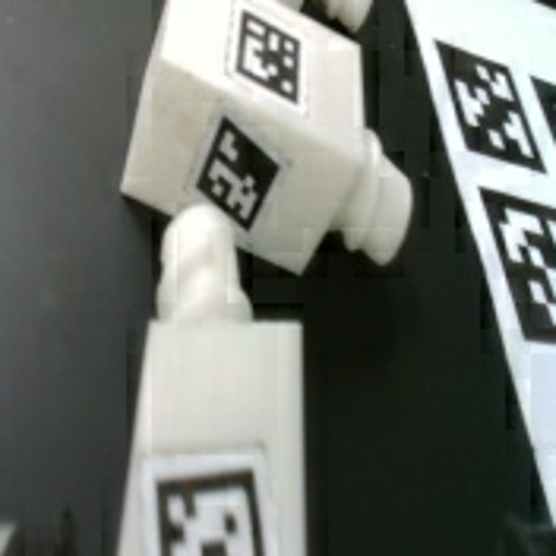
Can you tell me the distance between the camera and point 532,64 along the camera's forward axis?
0.976 feet

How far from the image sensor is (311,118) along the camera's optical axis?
6.08 inches

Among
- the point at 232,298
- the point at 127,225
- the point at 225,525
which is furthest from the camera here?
the point at 127,225

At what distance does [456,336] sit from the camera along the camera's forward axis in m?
0.191

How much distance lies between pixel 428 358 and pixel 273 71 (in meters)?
0.080

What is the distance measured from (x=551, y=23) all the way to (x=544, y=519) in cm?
22.5

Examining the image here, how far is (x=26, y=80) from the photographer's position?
169mm

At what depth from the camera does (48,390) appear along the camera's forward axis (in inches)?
5.16

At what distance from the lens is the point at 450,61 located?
0.878 feet

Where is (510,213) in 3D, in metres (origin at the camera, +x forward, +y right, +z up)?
(0.233, 0.105, 0.016)

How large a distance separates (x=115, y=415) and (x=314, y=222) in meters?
0.071

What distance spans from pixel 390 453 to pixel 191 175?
0.266 ft

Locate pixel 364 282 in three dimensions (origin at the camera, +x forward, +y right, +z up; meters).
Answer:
(0.186, 0.032, -0.001)

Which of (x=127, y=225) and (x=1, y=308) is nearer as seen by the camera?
(x=1, y=308)

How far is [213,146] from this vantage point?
154mm

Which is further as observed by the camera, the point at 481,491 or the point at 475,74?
the point at 475,74

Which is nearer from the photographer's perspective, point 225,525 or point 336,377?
point 225,525

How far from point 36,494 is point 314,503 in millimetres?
74

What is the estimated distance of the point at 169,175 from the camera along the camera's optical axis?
15.9 cm

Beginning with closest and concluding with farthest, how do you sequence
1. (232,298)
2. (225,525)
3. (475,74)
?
1. (225,525)
2. (232,298)
3. (475,74)

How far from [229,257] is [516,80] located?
21.8cm

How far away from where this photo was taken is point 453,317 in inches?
7.65

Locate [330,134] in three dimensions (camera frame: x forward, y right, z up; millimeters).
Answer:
(154, 16, 25)
